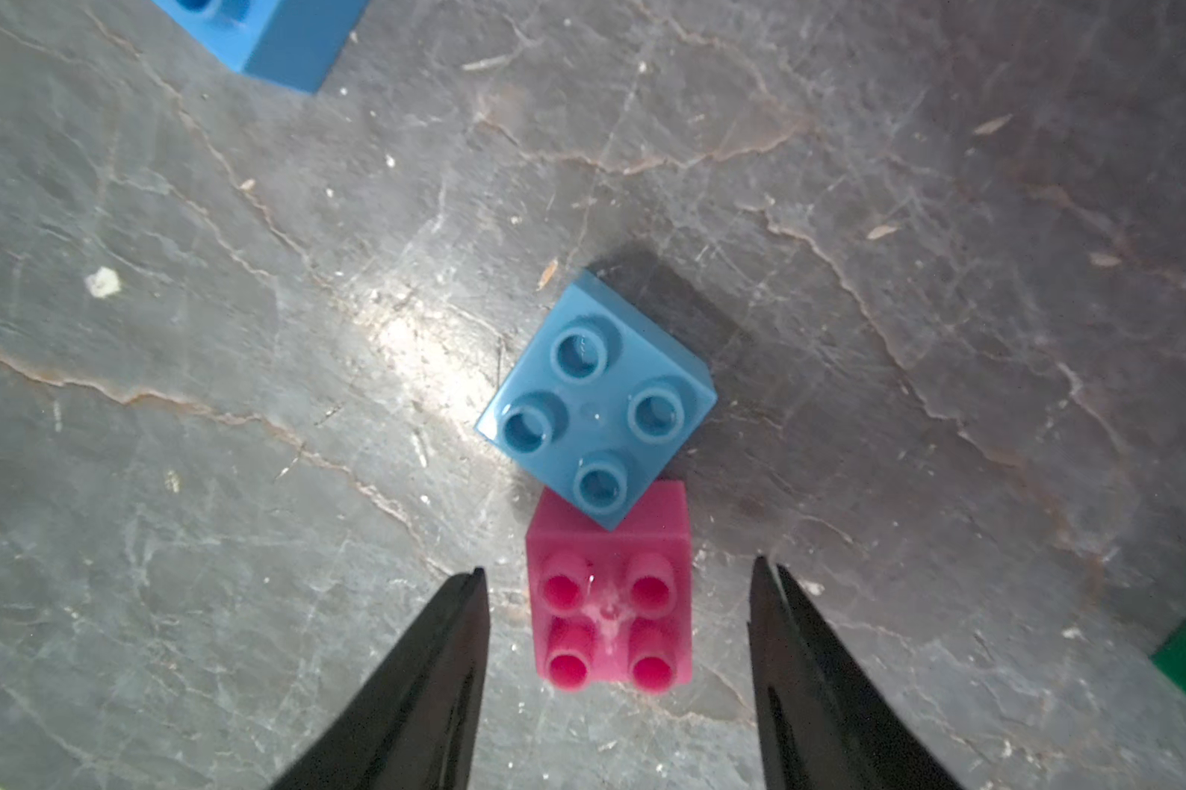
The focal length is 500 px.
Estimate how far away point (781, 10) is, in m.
0.09
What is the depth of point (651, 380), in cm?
8.7
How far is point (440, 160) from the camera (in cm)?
10.2
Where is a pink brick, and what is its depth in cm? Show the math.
Pixel: (608, 579)
Edges: (530, 595), (690, 585)
Size in the image = sqrt((690 - 530)**2 + (595 - 585)**2) = 160 px
Actual size ~ 2.9 cm
Distance from the camera = focal length * actual size / size in the image = 500 * 2.9 / 160 = 9.1 cm
